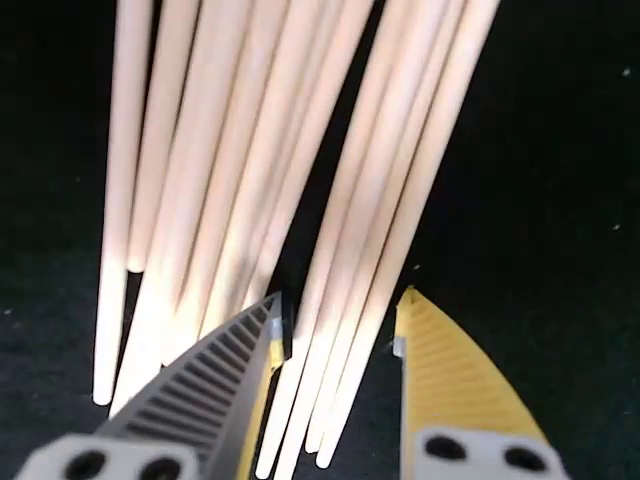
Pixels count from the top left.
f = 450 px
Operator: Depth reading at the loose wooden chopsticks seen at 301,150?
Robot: 97 millimeters.
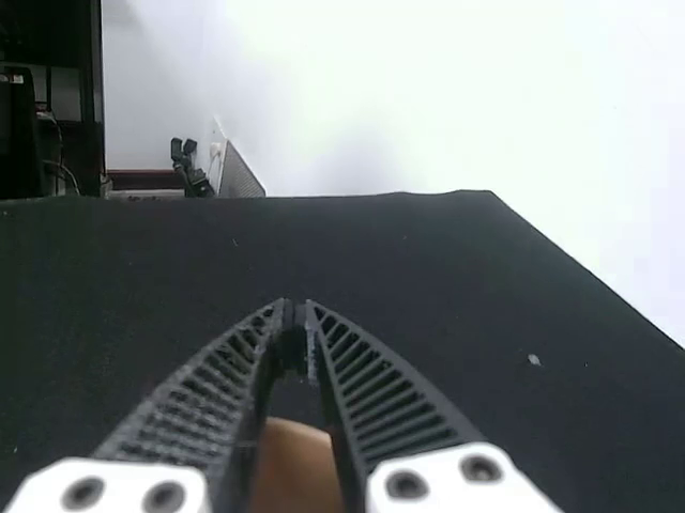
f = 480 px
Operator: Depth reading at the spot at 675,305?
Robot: 397 millimeters.
